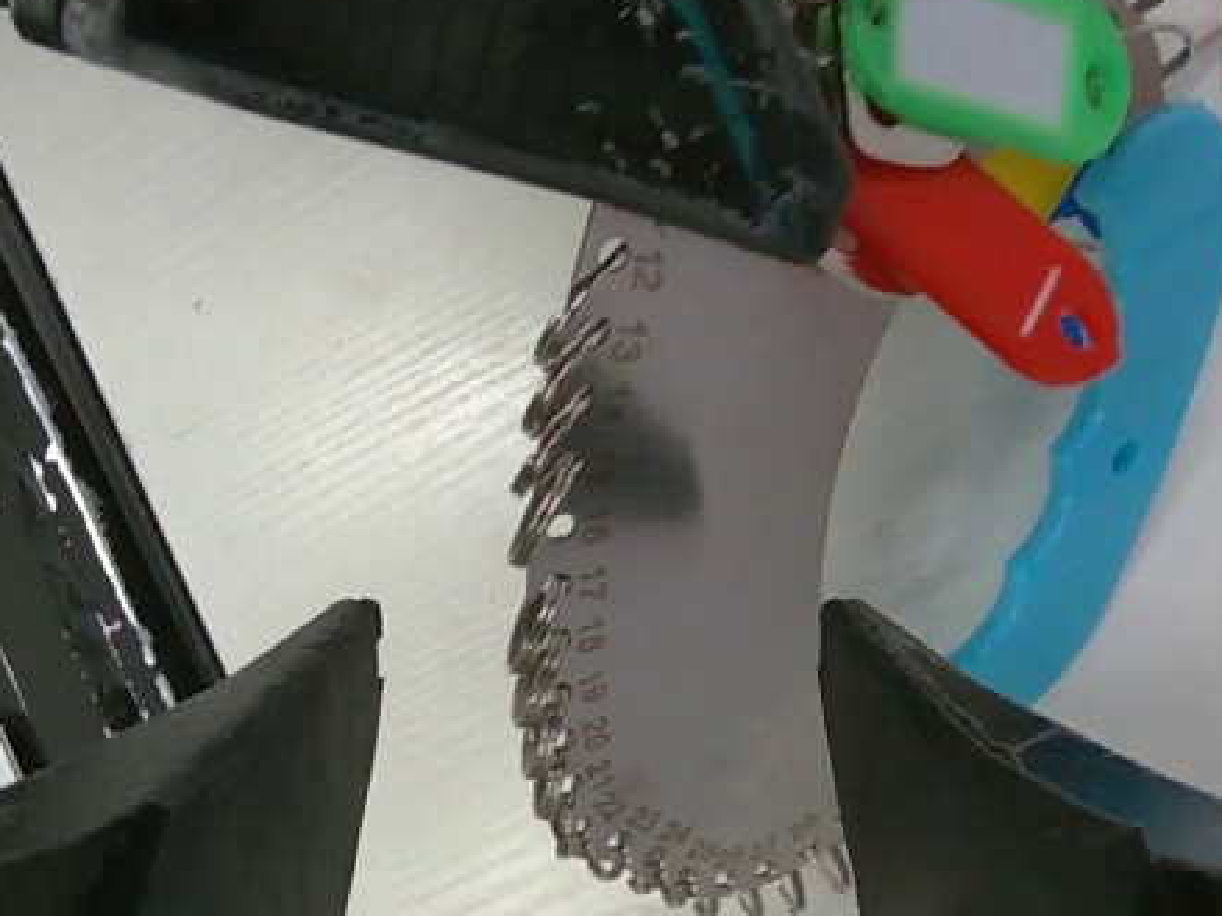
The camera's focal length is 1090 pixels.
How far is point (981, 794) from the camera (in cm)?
8.6
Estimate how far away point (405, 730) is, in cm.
24.6
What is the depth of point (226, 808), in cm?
8.8
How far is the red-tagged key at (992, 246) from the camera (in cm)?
14.1
